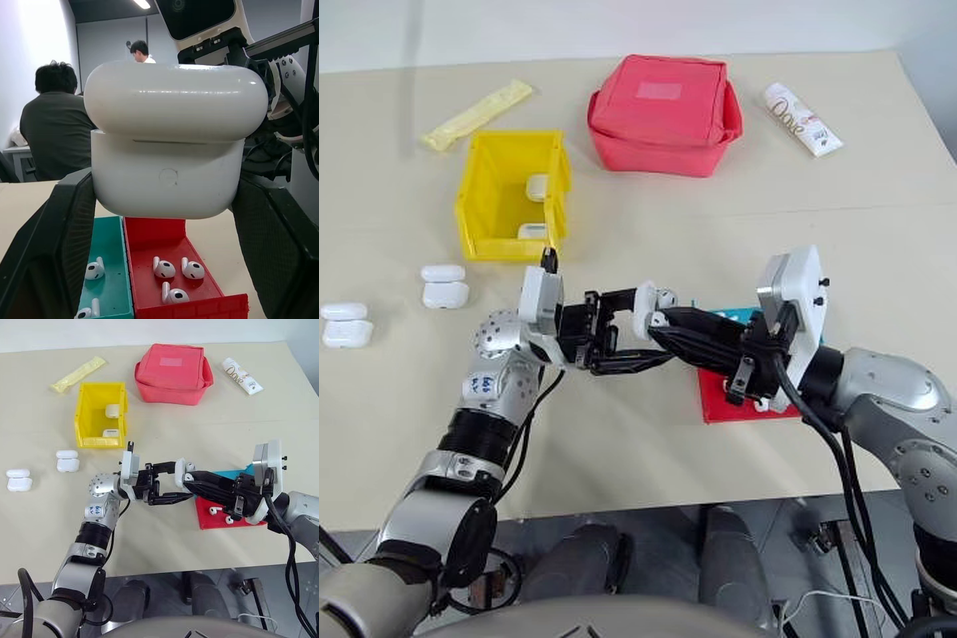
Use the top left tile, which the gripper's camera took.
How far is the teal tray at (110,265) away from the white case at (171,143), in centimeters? ~24.5 cm
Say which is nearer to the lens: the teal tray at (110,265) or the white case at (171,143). the white case
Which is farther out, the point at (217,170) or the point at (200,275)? the point at (200,275)
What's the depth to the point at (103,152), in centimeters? ~8.7 cm
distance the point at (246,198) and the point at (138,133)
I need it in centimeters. ~4.2 cm
